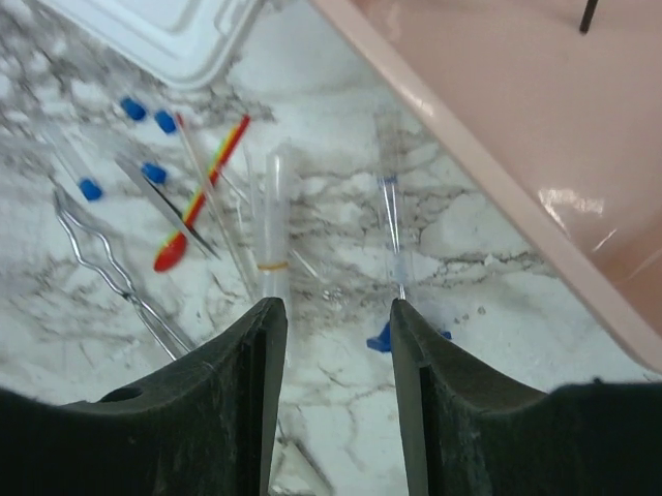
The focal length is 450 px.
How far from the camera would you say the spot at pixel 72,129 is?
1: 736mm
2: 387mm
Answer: 2
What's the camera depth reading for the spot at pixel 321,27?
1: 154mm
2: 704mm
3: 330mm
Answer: 3
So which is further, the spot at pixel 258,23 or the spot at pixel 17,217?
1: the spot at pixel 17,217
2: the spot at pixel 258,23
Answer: 1
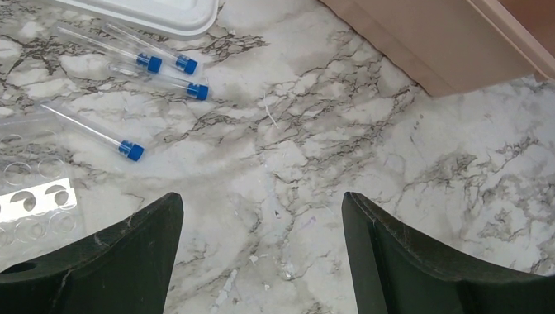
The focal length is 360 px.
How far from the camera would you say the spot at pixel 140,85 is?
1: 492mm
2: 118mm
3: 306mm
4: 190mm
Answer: 3
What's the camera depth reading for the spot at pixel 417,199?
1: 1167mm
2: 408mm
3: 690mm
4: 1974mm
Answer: 2
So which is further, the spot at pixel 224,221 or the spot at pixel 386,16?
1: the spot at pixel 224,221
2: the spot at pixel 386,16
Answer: 2
